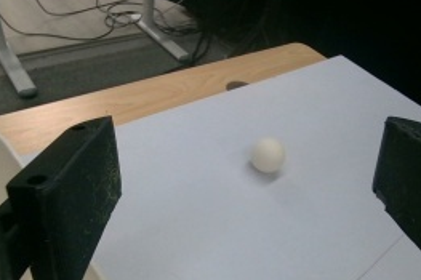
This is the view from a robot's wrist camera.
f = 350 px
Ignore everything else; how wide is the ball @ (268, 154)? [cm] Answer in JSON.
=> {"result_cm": 3.8}
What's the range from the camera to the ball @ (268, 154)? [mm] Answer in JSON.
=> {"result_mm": 387}
